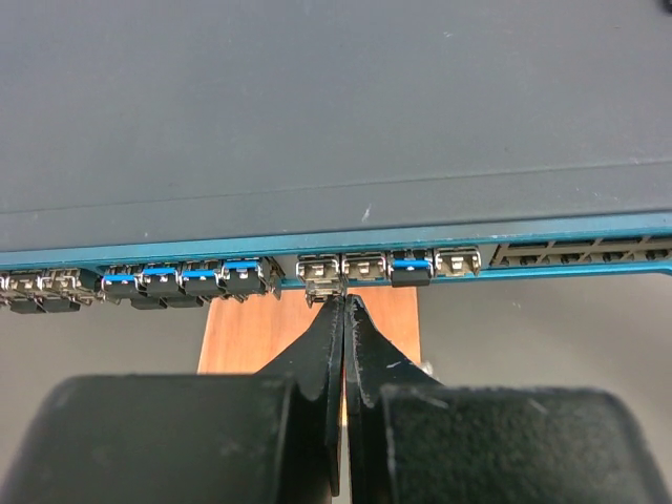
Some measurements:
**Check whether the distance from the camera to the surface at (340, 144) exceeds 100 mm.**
Yes.

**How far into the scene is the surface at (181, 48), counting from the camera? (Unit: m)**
0.170 m.

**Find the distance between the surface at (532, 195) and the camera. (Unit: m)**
0.121 m.

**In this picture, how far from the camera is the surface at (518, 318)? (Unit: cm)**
40.4 cm.

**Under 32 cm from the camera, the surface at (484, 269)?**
Yes.

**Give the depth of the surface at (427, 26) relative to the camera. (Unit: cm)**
15.4 cm.

